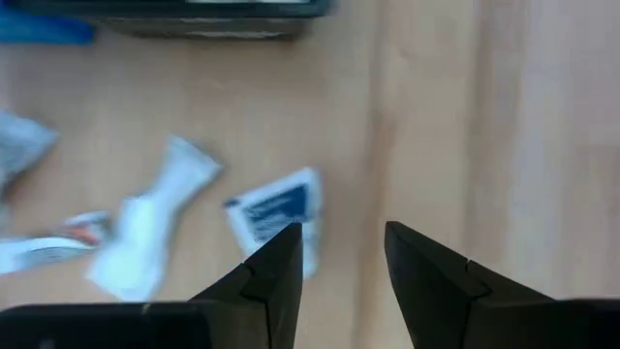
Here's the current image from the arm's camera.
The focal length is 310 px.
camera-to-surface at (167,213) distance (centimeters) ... 15
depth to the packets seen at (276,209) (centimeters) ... 15
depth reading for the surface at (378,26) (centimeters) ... 15
